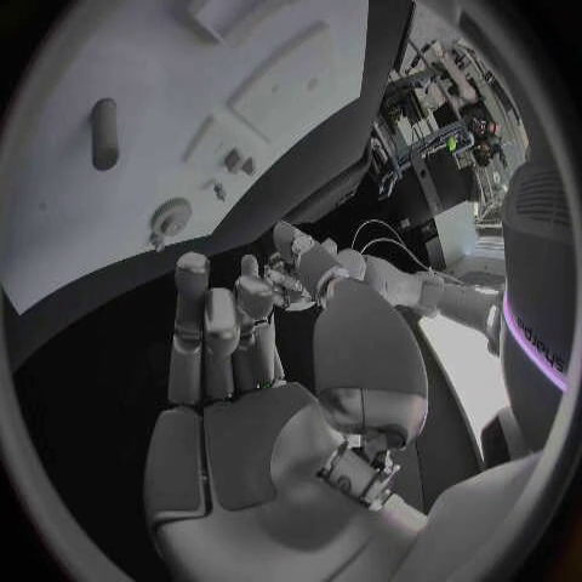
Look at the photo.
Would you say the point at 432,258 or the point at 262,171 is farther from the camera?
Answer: the point at 432,258
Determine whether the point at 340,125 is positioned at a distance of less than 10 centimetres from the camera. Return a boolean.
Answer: false
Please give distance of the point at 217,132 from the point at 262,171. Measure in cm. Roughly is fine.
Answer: roughly 15 centimetres
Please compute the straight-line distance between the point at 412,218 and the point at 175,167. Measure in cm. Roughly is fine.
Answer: roughly 128 centimetres
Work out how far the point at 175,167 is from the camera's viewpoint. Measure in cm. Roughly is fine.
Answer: roughly 14 centimetres
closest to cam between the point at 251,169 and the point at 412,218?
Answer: the point at 251,169
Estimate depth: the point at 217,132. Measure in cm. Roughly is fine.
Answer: roughly 13 centimetres
